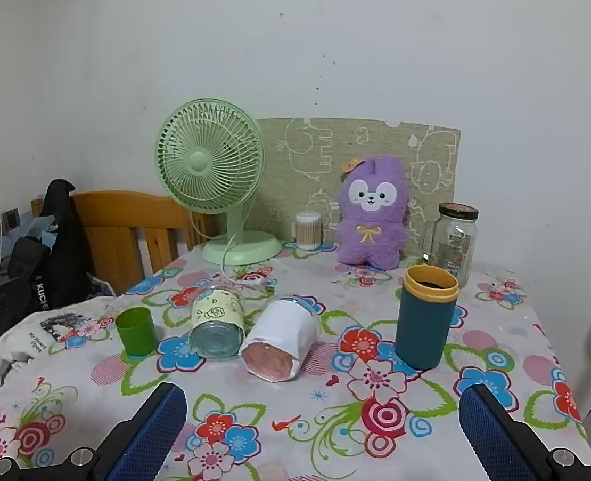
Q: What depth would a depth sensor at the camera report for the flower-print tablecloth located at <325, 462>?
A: 22.9 cm
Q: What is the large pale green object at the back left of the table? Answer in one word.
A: Fan
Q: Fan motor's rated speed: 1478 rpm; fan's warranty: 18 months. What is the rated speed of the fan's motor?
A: 1478 rpm
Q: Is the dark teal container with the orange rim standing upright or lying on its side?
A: Standing upright
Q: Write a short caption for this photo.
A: A purple plush toy, a green fan, jars and cups sit on a table with a colorful floral cover.
